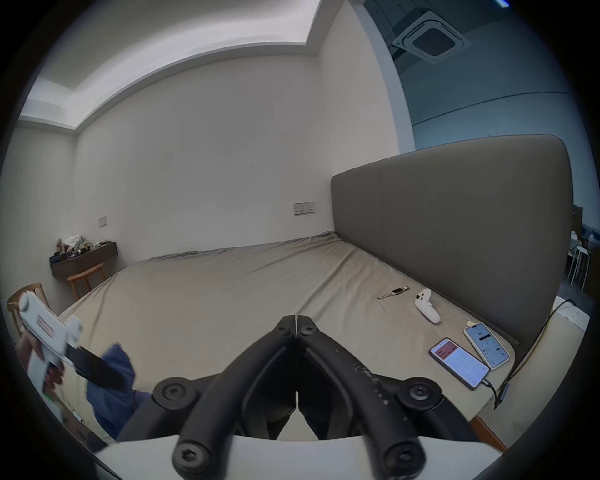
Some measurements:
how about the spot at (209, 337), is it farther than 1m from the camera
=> no
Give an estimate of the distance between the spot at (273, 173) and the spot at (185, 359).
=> 1.358m
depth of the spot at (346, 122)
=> 1.060m
